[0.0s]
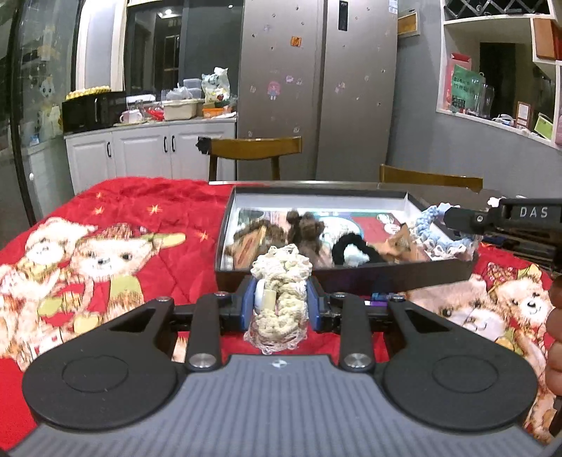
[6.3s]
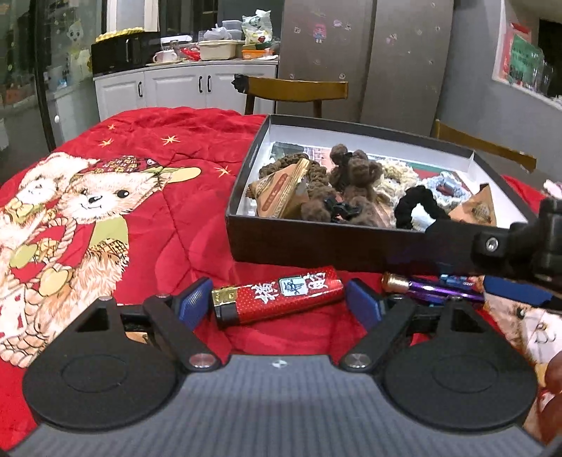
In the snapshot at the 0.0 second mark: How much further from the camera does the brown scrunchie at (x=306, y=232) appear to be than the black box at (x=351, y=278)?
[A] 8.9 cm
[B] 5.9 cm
B
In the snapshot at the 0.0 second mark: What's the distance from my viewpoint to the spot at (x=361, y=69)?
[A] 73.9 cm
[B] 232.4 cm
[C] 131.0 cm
C
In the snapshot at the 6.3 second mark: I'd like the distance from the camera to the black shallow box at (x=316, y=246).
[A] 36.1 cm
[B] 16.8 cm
B
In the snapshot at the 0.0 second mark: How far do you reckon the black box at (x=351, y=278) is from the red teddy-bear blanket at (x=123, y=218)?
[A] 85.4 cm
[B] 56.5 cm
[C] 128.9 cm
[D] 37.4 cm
D
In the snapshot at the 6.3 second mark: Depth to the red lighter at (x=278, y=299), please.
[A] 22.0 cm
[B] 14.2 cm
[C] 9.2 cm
B
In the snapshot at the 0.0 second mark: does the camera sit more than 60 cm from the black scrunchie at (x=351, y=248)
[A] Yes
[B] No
B
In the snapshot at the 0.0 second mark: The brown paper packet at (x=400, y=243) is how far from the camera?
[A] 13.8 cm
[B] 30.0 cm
B
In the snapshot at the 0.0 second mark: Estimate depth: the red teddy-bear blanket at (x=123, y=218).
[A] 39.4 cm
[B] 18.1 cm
A
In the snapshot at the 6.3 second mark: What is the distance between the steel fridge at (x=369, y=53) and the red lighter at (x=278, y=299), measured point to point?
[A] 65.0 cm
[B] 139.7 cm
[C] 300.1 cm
B
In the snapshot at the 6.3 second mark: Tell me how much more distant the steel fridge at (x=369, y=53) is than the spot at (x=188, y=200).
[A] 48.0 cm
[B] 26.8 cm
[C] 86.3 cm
C
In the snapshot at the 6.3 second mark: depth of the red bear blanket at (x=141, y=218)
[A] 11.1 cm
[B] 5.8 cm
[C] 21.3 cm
C
